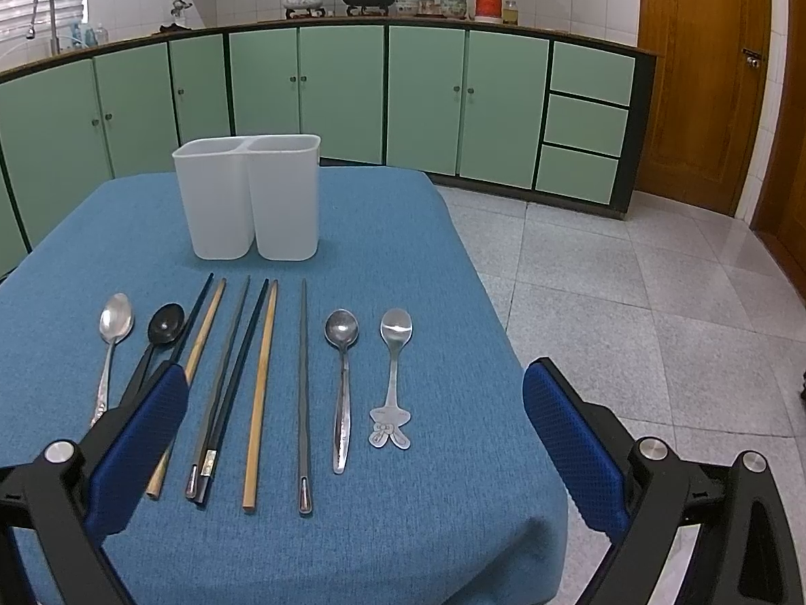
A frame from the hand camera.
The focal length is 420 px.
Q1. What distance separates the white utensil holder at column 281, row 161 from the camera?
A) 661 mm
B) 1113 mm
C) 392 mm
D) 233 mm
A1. C)

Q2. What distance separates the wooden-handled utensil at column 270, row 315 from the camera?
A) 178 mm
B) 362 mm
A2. B)

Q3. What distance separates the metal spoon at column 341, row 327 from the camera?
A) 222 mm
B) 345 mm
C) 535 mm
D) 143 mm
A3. B)

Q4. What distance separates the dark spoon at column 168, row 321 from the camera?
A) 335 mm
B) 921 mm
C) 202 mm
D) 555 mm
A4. A)

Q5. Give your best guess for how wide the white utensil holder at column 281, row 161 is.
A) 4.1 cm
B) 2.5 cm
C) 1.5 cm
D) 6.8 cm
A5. D)

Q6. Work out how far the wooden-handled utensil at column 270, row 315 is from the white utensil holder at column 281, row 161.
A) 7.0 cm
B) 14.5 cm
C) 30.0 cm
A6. B)

